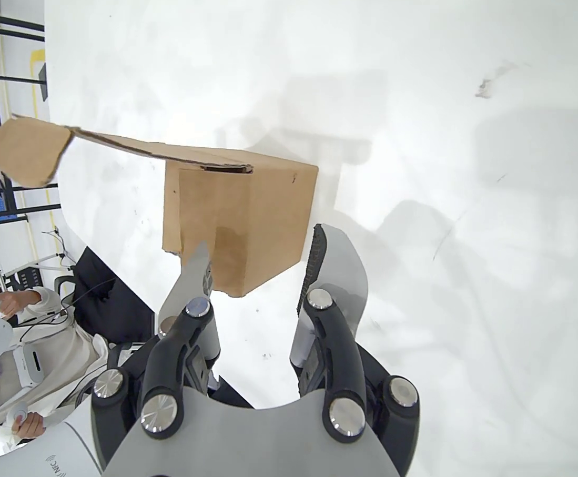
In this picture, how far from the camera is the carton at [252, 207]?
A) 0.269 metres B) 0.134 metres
B

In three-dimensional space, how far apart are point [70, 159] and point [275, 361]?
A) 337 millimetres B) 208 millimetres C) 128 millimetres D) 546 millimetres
D

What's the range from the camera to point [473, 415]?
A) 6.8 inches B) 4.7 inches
A

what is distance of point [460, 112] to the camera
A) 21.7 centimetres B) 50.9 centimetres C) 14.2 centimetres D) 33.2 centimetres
C

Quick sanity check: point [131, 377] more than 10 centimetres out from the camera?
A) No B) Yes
A

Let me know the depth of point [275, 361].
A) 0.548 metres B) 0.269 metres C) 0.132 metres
B

